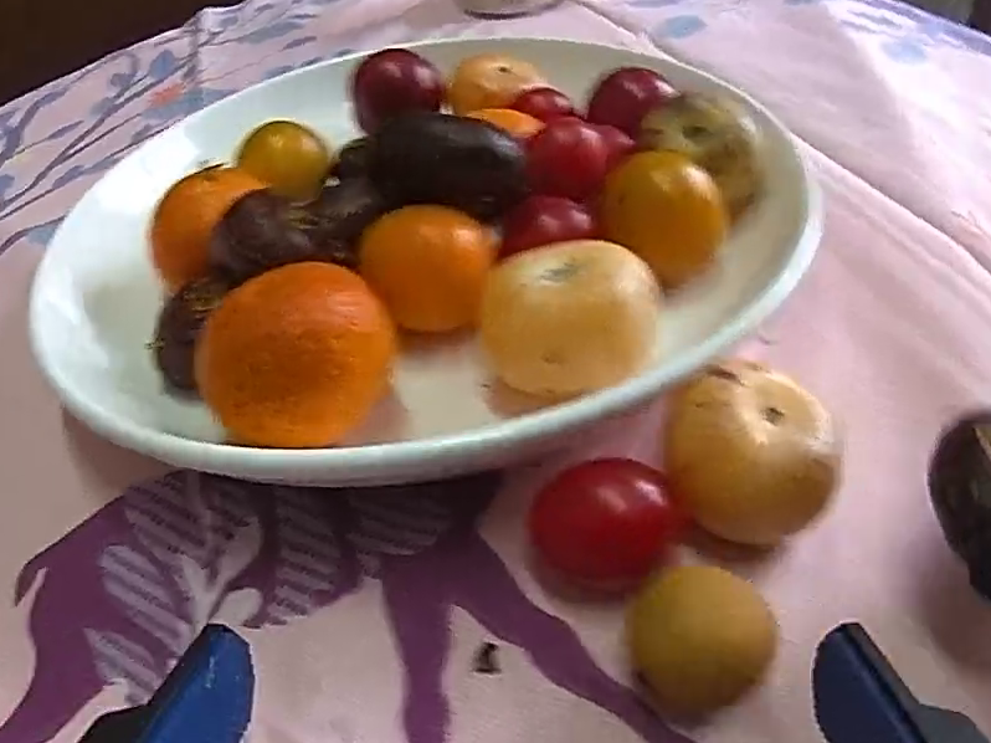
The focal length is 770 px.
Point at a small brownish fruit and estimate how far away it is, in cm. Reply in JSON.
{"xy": [701, 639], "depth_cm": 13.0}
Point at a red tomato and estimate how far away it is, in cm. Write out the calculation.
Pixel: (605, 521)
Edge pixels: (546, 575), (660, 472)
Span in pixels = √((660 − 546)² + (575 − 472)²) = 154 px
True span ≈ 3.1 cm
Depth = focal length × true span ÷ span in pixels = 770 × 3.1 ÷ 154 = 15.5 cm
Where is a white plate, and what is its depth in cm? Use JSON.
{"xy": [108, 359], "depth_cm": 20.3}
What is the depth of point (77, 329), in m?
0.203
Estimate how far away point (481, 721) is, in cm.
14.5
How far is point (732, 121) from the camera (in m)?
0.221
